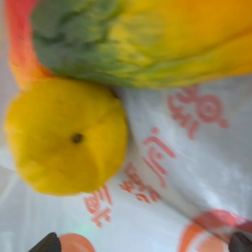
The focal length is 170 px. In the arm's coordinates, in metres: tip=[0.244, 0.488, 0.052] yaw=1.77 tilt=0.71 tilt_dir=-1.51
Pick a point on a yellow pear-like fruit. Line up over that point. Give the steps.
Yellow pear-like fruit: at (66, 138)
Where the gripper would land: (171, 212)
Gap right in the image ≈ -0.049 m
Gap up in the image ≈ 0.050 m
Image right, in the arm's axes = (cos(yaw), sin(yaw)) = (cos(1.77), sin(1.77)) = (-0.198, 0.980)
Image up, in the arm's axes = (-sin(yaw), cos(yaw)) = (-0.980, -0.198)
Move = gap right × image right + gap up × image up = -0.049 × (-0.198, 0.980) + 0.050 × (-0.980, -0.198) = (-0.039, -0.058) m
Target = tip + move = (0.244, 0.488) + (-0.039, -0.058) = (0.205, 0.430) m
Length of the move = √((-0.039)² + (-0.058)²) = 0.070 m
Lined up before moving (within 0.02 m)? 0.070 ≥ 0.02, so no
